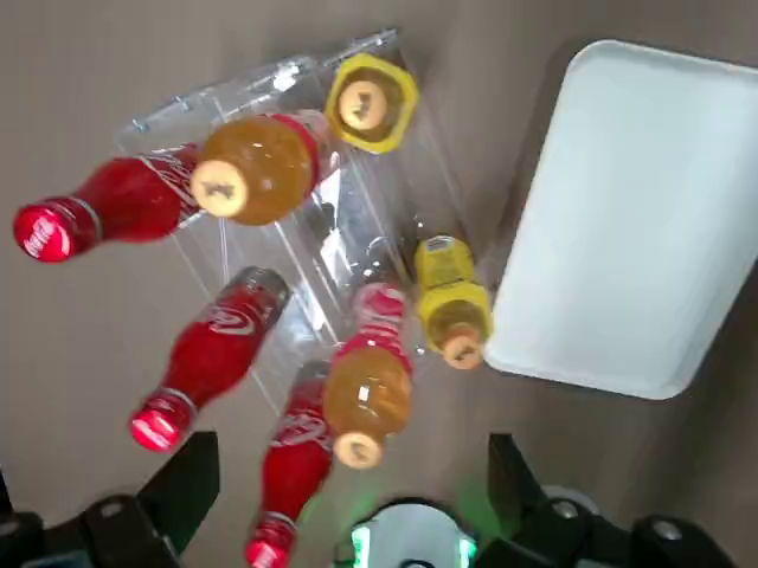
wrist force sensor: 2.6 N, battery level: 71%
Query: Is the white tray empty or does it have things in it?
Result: It is empty.
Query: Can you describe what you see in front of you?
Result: Several small bottles, some red and some amber with pink or yellow labels, are scattered on and around a clear plastic organizer on a plain brownish surface. An empty white tray sits to the right. Black gripper parts and a pale device with green lights show along the bottom edge.
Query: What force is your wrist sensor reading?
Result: My wrist force sensor reads 2.6 N.
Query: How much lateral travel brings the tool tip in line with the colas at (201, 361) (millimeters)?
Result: left 105
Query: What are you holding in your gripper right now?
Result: I'm not holding anything; the gripper is empty.
